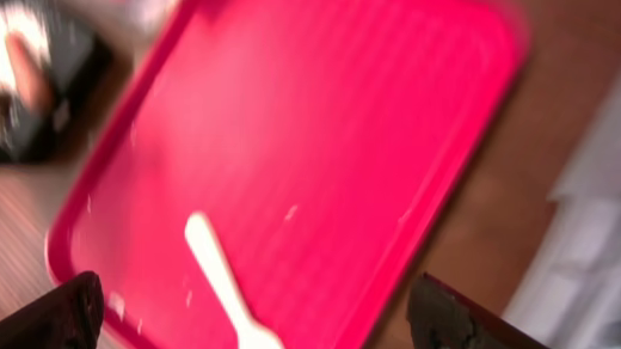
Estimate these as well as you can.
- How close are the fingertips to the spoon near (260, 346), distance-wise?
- approx. 26.0 centimetres
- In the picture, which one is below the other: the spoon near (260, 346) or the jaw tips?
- the spoon near (260, 346)
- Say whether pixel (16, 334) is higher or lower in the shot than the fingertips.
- lower
